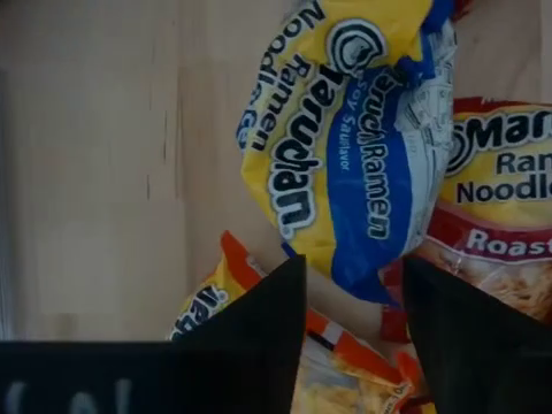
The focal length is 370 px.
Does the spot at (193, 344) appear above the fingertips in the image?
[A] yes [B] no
B
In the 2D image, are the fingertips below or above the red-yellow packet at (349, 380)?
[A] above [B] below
A
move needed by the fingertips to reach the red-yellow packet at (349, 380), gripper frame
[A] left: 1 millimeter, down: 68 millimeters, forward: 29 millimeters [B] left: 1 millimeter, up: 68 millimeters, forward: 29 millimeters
A
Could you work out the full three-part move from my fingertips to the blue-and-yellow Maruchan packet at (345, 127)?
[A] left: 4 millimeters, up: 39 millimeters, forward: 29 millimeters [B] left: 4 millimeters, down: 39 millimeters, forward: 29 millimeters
A
